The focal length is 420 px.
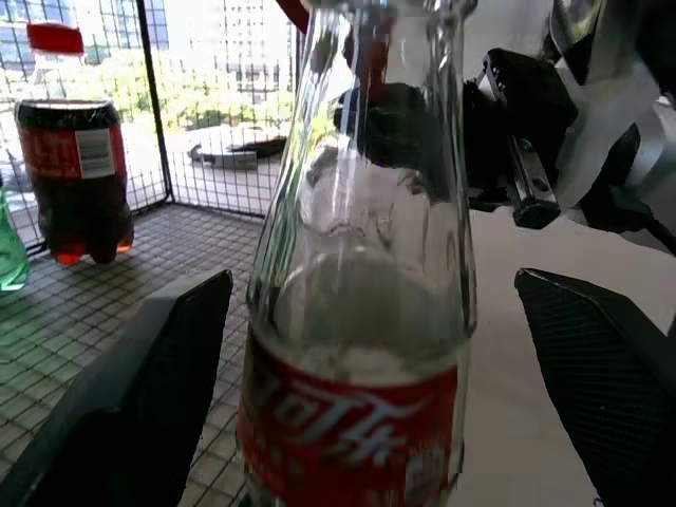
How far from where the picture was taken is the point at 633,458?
0.203 feet

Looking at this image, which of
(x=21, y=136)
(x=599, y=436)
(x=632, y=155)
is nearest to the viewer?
(x=599, y=436)

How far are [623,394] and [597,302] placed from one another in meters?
0.017

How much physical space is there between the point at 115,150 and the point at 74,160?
2.8cm

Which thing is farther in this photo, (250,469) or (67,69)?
(67,69)

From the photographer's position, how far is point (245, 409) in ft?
0.267

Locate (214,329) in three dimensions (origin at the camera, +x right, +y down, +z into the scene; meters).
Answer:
(-0.025, 0.015, 0.084)

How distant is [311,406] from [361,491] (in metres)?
0.018

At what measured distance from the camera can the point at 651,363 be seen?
6.2 centimetres

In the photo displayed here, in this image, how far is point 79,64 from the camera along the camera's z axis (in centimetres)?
26.8

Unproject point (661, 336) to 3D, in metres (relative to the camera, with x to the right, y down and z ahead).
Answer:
(0.053, 0.014, 0.067)

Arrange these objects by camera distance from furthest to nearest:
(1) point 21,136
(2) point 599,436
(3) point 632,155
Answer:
1. (1) point 21,136
2. (3) point 632,155
3. (2) point 599,436

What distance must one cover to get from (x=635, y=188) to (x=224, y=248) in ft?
0.920

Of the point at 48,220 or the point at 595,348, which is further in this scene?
the point at 48,220

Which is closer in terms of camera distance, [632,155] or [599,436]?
[599,436]

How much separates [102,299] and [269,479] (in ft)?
0.778

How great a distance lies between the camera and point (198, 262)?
324 millimetres

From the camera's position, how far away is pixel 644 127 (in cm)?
17.0

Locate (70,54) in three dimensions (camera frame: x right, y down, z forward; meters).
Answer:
(-0.168, -0.126, 0.260)

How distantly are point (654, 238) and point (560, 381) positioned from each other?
0.522 feet

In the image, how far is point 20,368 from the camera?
0.208m

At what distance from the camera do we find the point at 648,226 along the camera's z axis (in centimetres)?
18.2

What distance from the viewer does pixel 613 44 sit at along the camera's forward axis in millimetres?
135
